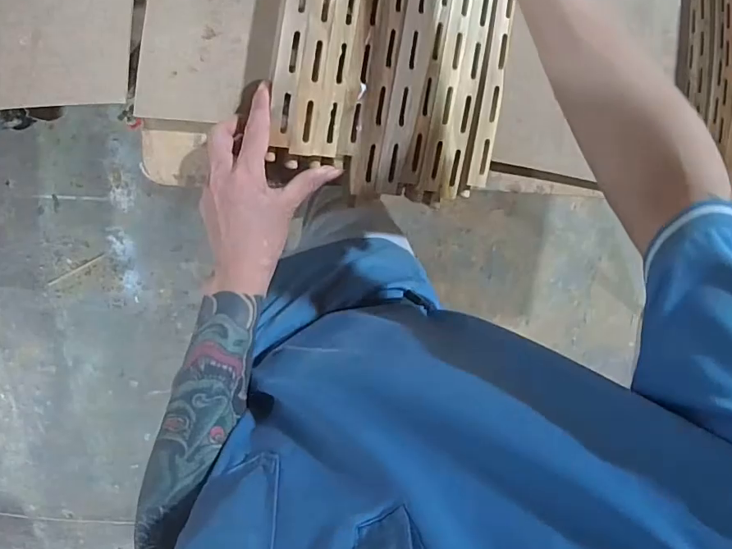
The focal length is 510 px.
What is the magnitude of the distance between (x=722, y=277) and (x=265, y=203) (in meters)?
0.322

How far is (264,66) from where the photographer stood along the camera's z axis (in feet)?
1.346

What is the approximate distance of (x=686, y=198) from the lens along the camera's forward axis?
0.786 ft

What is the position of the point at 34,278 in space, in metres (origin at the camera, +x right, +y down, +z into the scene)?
(-0.935, 0.019, 1.205)

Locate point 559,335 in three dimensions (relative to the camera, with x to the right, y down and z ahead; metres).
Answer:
(0.758, 0.240, 1.859)

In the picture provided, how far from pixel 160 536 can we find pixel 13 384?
138.8cm

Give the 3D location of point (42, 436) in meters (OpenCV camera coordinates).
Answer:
(-1.056, 0.548, 1.352)

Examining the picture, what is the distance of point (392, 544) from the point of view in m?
0.205

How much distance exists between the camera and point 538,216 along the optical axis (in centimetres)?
163.5

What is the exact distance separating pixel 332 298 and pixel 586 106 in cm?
33.3

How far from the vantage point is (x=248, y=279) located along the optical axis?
39.0cm

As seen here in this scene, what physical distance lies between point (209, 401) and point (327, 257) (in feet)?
0.934

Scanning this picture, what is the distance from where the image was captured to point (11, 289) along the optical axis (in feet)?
3.908

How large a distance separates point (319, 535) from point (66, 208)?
4.153 ft

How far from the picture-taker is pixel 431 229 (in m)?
1.501

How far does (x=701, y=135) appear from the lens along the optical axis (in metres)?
0.239

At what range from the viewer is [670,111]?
0.781 feet
